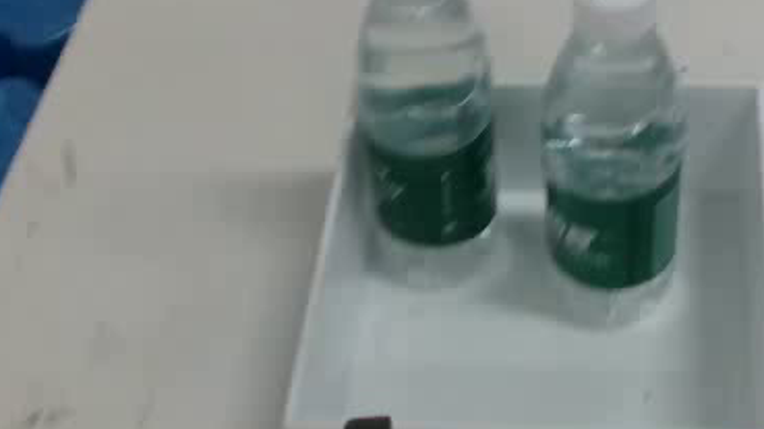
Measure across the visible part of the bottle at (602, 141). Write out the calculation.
Physical size ≈ 5.7 cm
Edges: (543, 141), (684, 141)
Size in the image = 684 - 543 = 141 px
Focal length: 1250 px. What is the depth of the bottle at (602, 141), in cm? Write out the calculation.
Depth = focal length · physical size / size in the image = 1250 · 5.7 / 141 = 50.5 cm
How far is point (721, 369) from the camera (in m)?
0.57
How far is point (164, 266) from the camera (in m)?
0.65
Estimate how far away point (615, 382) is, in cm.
57.5
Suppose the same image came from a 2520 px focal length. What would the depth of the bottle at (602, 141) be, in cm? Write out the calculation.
Depth = focal length · physical size / size in the image = 2520 · 5.7 / 141 = 101.9 cm
